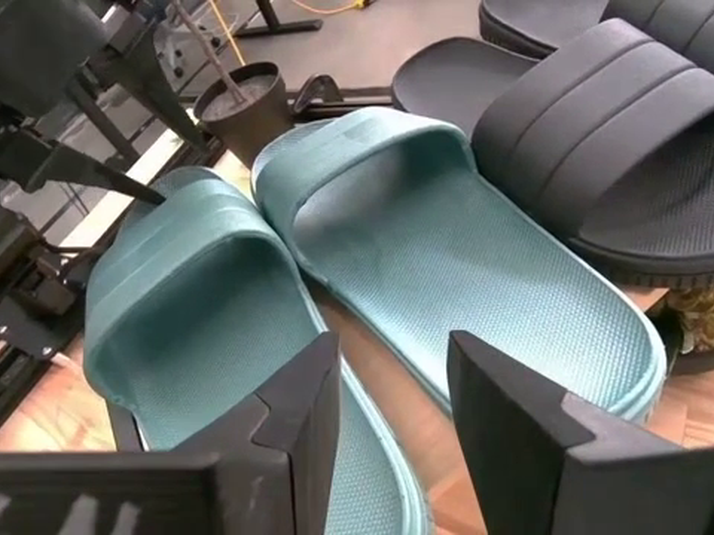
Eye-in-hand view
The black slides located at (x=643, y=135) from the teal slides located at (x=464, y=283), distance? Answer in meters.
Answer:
0.092m
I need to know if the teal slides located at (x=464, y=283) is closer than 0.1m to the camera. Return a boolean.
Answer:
false
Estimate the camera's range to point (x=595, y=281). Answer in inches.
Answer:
7.3in
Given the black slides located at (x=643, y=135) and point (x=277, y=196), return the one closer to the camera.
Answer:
the black slides located at (x=643, y=135)
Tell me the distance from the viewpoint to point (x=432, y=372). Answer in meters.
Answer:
0.187m
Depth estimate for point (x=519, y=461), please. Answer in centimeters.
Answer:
7.1cm
